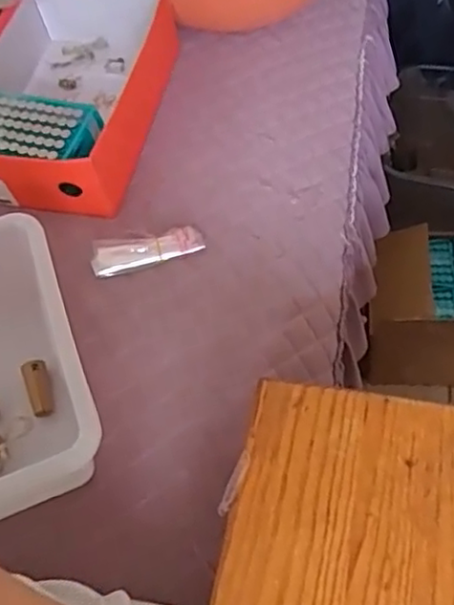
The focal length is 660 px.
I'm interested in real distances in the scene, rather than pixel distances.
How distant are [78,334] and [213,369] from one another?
0.134 meters

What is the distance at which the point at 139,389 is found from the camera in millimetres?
620

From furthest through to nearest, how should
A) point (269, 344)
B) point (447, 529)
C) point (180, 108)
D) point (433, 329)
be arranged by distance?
1. point (433, 329)
2. point (180, 108)
3. point (269, 344)
4. point (447, 529)

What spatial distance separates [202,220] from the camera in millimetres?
691

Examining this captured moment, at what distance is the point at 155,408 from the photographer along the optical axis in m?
0.611

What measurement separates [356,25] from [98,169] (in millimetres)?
454

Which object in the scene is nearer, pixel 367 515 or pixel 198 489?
pixel 367 515

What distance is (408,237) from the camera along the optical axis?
995 millimetres

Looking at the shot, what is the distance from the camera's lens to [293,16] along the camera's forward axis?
873mm

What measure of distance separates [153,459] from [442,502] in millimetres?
251

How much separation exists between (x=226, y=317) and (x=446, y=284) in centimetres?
48.6

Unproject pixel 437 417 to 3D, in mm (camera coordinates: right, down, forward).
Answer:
(153, 83, 478)

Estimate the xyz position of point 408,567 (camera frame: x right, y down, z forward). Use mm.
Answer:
(117, 169, 431)

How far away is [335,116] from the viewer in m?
0.792

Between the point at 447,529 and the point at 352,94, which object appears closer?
the point at 447,529

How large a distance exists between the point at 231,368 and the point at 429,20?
2.409 ft

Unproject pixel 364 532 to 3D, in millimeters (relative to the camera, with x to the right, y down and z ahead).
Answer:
(92, 152, 445)

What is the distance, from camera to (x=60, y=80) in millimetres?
840

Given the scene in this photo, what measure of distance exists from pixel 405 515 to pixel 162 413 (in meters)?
0.243

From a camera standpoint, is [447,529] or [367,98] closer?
[447,529]

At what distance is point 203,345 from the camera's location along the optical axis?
63.6 centimetres

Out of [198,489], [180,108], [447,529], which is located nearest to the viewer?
[447,529]

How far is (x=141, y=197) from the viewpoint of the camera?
707 mm
